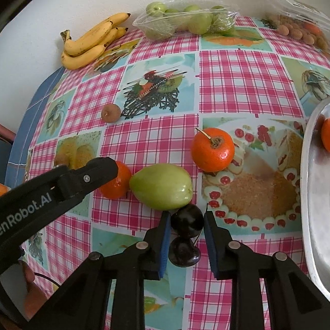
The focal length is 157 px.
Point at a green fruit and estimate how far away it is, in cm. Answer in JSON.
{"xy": [161, 190], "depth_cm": 11.2}
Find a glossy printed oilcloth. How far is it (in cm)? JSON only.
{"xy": [247, 84], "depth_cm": 15.3}
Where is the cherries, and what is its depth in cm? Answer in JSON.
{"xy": [186, 221], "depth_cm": 11.2}
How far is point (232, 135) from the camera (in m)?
0.144
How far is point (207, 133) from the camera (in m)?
0.118
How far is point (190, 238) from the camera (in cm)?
13.0
